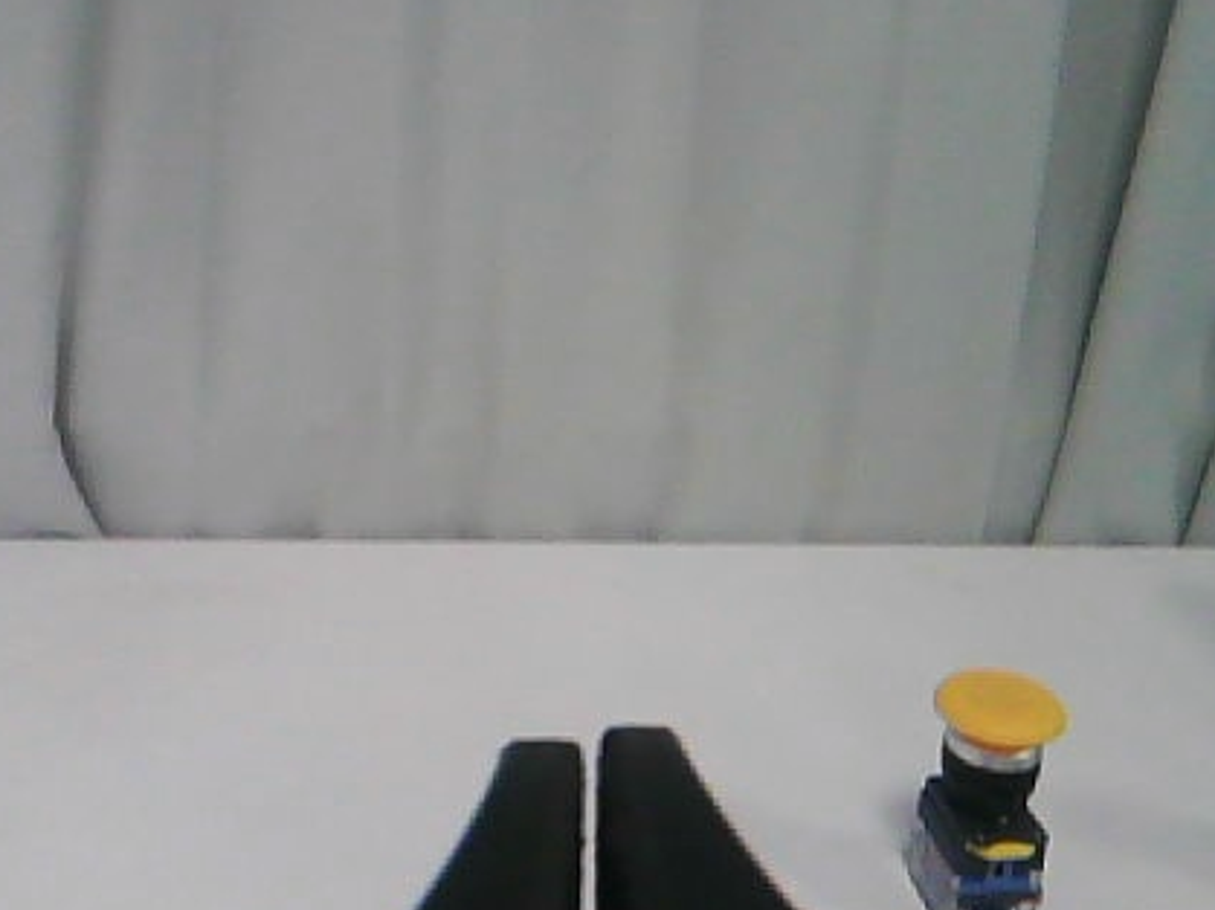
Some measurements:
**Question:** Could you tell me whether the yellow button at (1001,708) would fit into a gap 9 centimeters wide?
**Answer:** yes

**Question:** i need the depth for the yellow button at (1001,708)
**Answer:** approximately 0.433 meters

